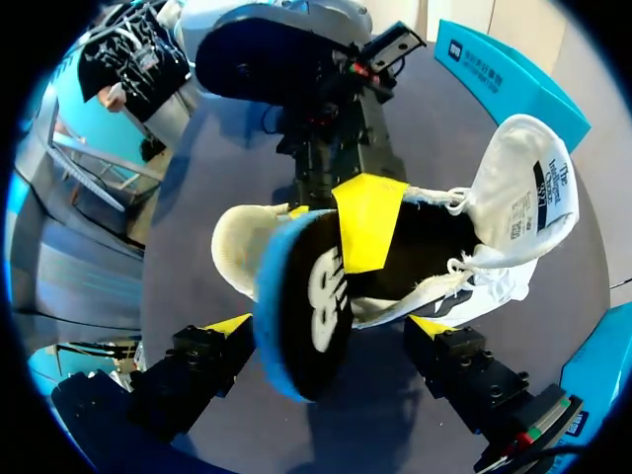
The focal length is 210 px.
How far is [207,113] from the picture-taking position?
1.101ft

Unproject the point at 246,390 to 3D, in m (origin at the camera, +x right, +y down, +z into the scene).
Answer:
(-0.090, 0.159, 0.170)

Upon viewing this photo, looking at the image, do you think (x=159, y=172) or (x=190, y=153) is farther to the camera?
(x=159, y=172)

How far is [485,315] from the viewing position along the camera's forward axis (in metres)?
0.168

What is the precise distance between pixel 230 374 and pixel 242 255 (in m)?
0.059

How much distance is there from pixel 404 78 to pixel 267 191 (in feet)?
1.176

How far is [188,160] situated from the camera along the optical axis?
288 mm

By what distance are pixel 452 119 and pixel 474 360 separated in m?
0.353

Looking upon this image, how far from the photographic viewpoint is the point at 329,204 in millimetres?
113

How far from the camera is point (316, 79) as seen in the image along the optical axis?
85 millimetres

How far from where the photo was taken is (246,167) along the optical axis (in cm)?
25.9

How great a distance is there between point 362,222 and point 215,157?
0.308m

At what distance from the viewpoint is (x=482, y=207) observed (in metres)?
0.101

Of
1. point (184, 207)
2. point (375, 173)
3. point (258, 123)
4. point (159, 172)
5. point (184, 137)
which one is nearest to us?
point (375, 173)

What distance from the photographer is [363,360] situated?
0.565ft

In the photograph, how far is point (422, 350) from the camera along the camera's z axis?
0.266 ft

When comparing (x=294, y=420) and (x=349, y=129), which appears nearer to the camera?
(x=349, y=129)

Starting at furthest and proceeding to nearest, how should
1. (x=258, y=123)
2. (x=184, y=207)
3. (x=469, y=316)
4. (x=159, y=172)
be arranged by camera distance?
(x=159, y=172)
(x=258, y=123)
(x=184, y=207)
(x=469, y=316)

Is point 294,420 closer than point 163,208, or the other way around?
point 294,420

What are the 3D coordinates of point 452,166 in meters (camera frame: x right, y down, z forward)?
(0.162, -0.101, 0.226)

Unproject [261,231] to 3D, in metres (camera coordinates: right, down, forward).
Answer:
(-0.038, -0.006, 0.110)

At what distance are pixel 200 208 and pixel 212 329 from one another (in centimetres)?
23.0
